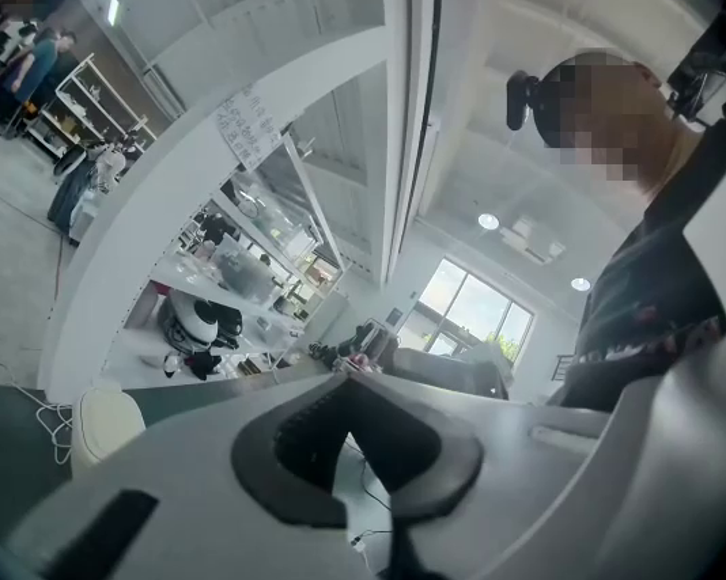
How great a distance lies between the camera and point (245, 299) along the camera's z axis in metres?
1.32

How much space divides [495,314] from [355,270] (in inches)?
151.99

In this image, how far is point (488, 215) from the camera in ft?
13.47

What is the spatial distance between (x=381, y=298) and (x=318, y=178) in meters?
2.96

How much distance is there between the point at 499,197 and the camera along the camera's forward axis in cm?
374.3

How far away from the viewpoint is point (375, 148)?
153.4 centimetres

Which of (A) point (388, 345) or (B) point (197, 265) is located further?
(A) point (388, 345)

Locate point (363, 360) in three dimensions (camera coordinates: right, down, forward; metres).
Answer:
(0.027, 1.403, 3.989)

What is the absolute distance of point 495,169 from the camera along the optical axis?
3.30 m

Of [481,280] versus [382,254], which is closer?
[382,254]

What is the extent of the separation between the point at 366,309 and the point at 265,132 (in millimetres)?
4302

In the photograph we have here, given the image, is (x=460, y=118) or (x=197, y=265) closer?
(x=197, y=265)

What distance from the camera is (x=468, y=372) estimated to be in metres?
0.18

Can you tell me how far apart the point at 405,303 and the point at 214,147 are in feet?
15.46

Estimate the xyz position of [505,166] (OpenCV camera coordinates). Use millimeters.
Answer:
(2745, -2268, 3125)

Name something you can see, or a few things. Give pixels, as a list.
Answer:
- bin (108,423)

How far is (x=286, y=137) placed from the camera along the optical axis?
77.5cm

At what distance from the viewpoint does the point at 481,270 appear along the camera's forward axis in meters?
5.01
